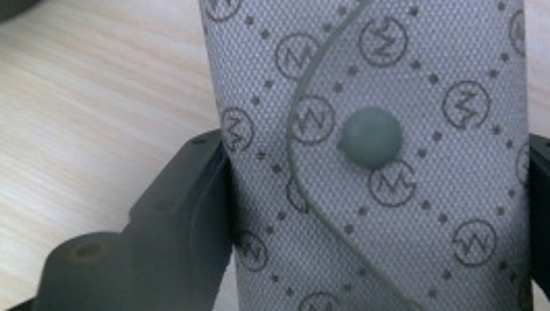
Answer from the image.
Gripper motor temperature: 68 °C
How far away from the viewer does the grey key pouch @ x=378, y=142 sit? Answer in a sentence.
The camera is 7cm from the grey key pouch @ x=378, y=142.

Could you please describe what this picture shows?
A grey patterned pouch-like item with a curved flap and a round green snap is between the dark jaws of a gripper, above a light wood-grain surface.

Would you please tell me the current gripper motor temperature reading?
The gripper motor temperature is 68 °C.

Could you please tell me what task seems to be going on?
Gripping a grey patterned pouch

